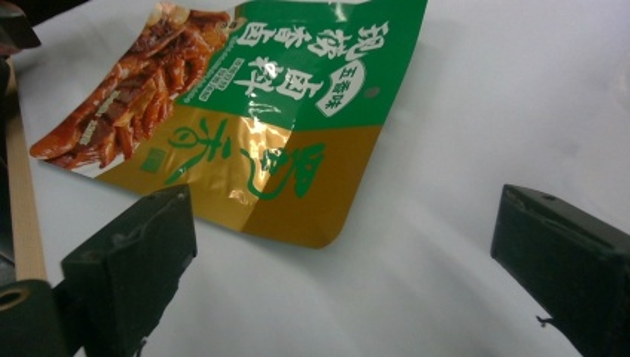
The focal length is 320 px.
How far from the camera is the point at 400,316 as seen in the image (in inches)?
4.67

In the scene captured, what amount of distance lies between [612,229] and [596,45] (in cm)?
15.5

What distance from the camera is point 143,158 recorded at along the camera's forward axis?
0.605 feet

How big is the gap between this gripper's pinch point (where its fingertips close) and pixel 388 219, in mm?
38

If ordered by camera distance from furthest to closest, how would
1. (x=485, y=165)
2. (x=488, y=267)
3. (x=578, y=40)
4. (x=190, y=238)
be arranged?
(x=578, y=40)
(x=485, y=165)
(x=488, y=267)
(x=190, y=238)

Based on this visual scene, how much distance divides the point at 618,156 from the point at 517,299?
0.08 m

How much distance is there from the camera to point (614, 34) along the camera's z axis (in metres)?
0.17

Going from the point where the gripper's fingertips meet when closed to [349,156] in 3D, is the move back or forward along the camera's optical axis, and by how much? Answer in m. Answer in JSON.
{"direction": "forward", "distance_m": 0.022}

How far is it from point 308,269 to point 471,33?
0.17 meters

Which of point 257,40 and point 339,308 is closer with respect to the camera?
point 339,308

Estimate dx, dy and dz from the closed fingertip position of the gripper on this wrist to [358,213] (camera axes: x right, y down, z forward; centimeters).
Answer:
(1.1, 0.9, 3.2)

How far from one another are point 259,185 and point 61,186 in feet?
0.44

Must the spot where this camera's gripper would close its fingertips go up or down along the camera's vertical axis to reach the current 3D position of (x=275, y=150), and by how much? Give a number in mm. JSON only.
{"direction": "up", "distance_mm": 20}

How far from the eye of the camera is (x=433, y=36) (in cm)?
19.9

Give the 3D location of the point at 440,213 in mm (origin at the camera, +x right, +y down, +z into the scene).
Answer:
(53, 15, 137)

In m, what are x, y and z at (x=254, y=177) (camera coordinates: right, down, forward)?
(-0.029, 0.000, 0.157)

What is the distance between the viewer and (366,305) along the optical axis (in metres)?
0.12

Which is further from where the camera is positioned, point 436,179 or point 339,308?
point 436,179

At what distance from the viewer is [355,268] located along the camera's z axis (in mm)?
132

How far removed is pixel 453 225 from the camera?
133 mm

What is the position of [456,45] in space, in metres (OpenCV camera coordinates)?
(0.085, -0.079, 0.191)

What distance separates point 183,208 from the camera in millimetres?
83

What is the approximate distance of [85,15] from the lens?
0.33 meters

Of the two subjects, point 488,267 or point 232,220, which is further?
point 232,220

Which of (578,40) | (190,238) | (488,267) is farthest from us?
(578,40)

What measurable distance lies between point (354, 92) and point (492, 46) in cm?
9.2

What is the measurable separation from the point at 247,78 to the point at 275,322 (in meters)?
0.13
